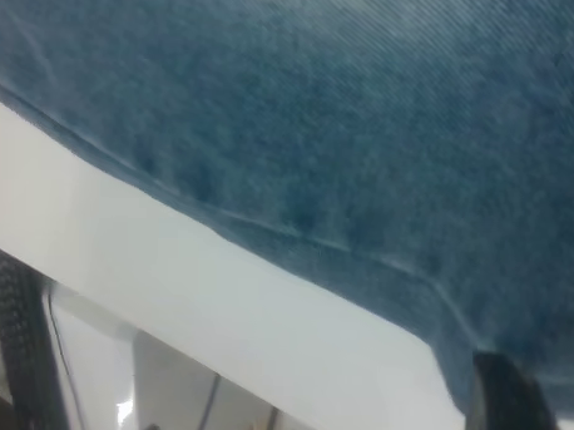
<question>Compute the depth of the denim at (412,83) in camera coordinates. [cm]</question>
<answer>14.0</answer>
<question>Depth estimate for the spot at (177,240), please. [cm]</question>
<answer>22.6</answer>
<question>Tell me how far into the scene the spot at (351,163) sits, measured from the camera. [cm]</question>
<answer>15.4</answer>
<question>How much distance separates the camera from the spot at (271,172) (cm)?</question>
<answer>17.1</answer>
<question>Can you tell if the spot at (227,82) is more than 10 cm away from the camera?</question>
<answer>yep</answer>
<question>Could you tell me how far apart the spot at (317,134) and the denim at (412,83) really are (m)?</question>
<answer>0.026</answer>
